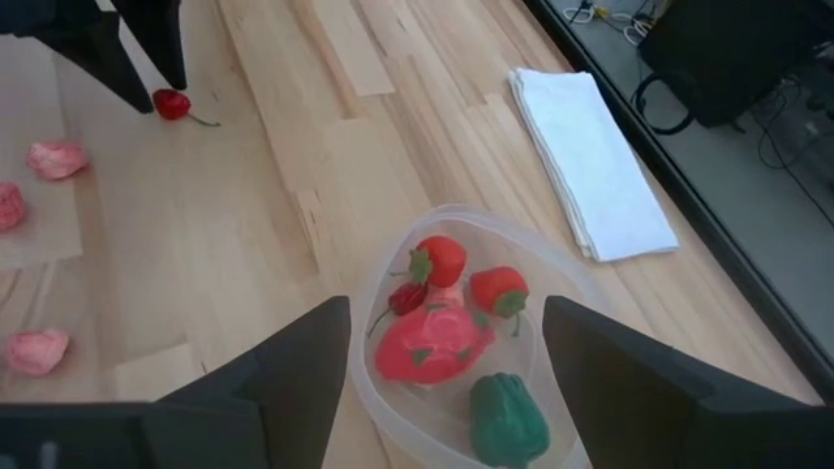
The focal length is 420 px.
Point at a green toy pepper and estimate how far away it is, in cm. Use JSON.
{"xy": [511, 431], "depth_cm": 24.2}
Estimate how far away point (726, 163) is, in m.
1.966
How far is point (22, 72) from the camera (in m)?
0.318
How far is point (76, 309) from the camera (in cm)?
25.4
